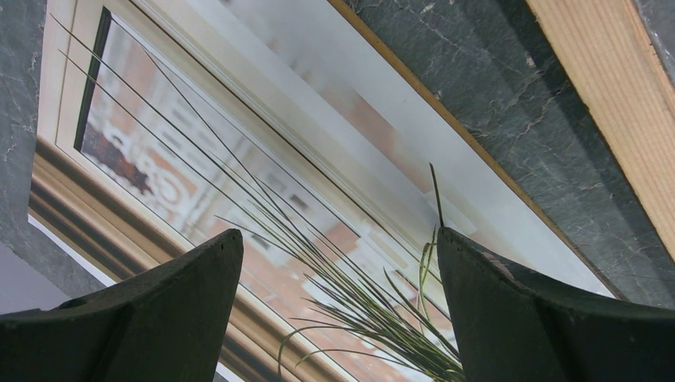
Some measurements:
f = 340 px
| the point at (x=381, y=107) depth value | 5.1 in |
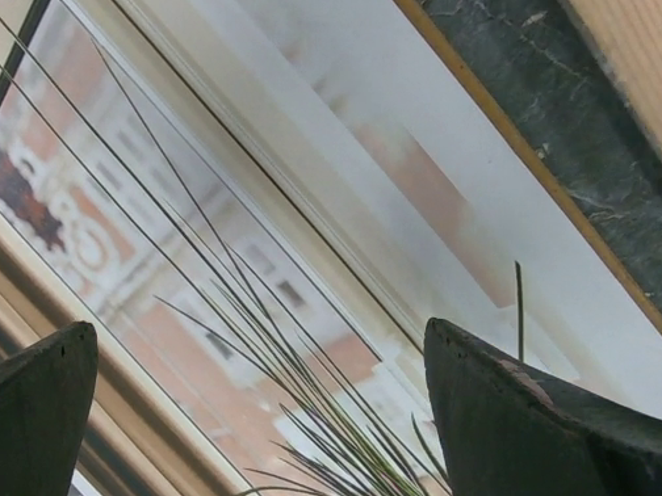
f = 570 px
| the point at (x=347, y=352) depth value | 7.2 in |
